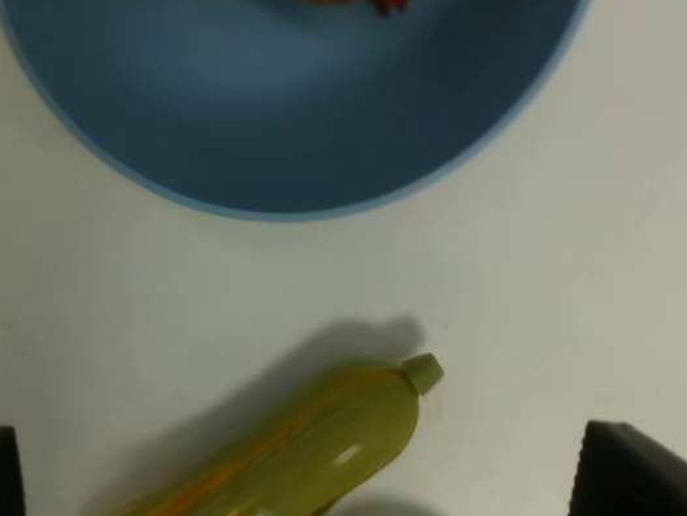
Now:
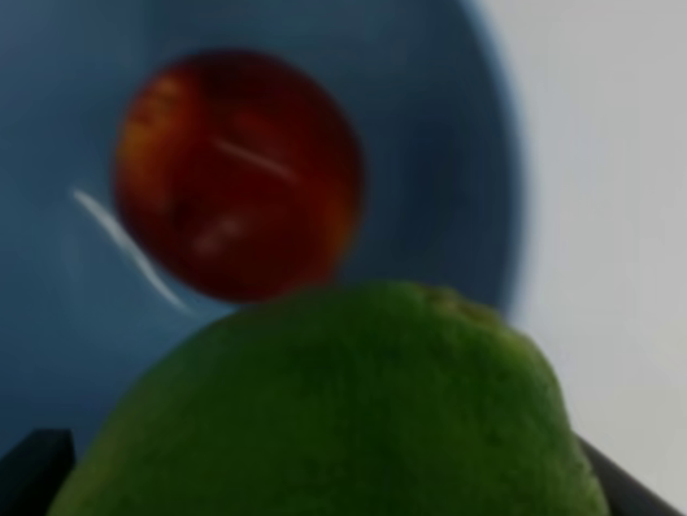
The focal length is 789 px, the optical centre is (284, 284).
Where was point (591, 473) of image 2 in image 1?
on the gripper
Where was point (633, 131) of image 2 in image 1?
out of view
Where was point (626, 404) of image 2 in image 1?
[596, 169]
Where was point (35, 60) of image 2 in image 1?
out of view
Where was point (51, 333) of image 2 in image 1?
[140, 45]
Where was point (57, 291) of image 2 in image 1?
[146, 11]
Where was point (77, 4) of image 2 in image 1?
out of view
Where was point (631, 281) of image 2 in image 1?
[619, 71]
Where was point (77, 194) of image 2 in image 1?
out of view
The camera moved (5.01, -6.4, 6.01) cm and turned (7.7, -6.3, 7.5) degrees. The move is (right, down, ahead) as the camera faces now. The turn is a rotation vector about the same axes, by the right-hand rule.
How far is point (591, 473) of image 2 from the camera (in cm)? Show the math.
Same point in image 1: it moves with the camera, so can't triangulate
Depth by eye ~ 9.5 cm
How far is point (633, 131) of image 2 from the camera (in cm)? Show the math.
Same point in image 1: out of view, so can't triangulate
Depth by eye ~ 27.3 cm
